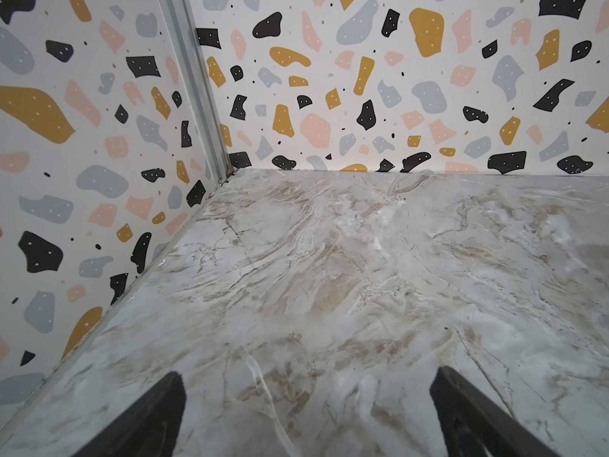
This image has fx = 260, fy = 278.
(1) Tell me by how much the spot at <432, 146> is farther from the camera than the spot at <107, 70>. Give it in cm. Just the number.
Solution: 13.3
(2) How far does the camera sit from the spot at <564, 344> in cm? Just the number.
Solution: 19.8
(3) Q: distance between the spot at <138, 348> and the spot at <432, 146> in cm? Just the number.
Solution: 49.3
